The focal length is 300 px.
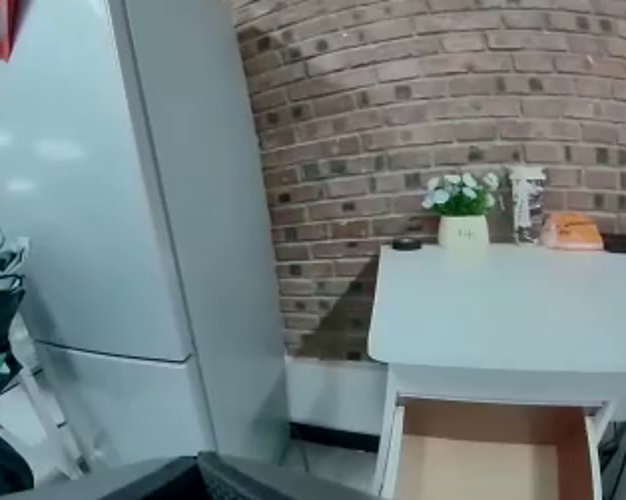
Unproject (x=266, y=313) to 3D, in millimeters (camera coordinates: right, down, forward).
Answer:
(-121, 171, 797)

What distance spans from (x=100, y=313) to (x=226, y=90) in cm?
56.7

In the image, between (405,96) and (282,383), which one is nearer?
(405,96)

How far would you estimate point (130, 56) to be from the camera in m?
0.34

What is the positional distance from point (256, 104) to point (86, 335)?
78.3 cm

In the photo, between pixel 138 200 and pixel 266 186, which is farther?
pixel 266 186

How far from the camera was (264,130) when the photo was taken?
885 millimetres

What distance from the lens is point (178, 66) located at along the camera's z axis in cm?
46.4

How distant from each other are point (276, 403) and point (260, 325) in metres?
0.31

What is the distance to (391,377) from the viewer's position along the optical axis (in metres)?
0.38

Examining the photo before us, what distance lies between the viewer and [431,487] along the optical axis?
1.249 feet

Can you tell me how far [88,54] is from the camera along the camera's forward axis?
314 mm

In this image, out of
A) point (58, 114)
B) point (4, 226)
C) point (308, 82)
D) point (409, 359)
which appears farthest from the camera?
point (308, 82)

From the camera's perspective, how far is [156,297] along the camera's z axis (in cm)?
38.2

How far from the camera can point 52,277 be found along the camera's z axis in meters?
0.41

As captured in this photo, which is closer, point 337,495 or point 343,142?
point 337,495

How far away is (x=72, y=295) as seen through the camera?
41.2cm

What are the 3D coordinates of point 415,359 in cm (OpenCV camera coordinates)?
(11.0, 10.7, 30.7)

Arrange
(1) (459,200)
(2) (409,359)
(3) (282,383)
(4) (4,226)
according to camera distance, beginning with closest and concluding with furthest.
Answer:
(2) (409,359)
(4) (4,226)
(1) (459,200)
(3) (282,383)

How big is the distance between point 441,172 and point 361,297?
0.41m

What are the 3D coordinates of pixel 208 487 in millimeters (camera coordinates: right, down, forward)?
(-29, 77, 75)

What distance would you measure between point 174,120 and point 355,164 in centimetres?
53.4

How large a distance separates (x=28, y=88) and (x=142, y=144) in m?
0.27
